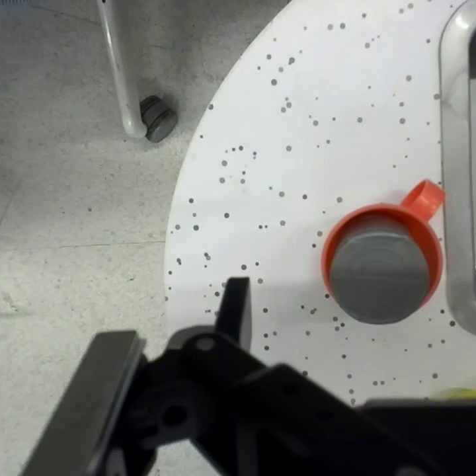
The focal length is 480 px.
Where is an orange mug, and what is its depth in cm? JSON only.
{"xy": [383, 256], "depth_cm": 20.0}
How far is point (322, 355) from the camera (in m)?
0.277
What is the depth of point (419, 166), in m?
0.262
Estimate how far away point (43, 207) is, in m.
0.858
